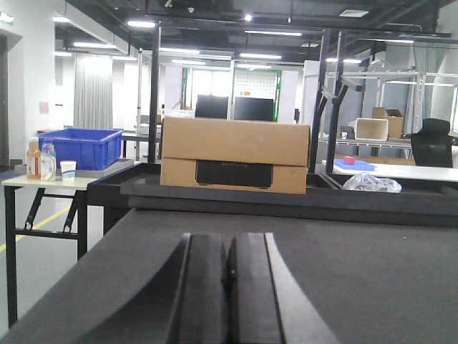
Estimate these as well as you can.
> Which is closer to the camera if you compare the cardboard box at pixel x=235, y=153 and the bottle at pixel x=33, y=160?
the cardboard box
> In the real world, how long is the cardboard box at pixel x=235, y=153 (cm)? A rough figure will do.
around 45 centimetres
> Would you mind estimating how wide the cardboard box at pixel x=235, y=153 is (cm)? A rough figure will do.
around 23 centimetres
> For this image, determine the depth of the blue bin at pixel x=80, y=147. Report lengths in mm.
around 1724 millimetres
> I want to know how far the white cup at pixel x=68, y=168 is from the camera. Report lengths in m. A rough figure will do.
around 1.64 metres
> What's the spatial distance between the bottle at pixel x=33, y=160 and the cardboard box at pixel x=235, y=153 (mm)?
around 1057 millimetres
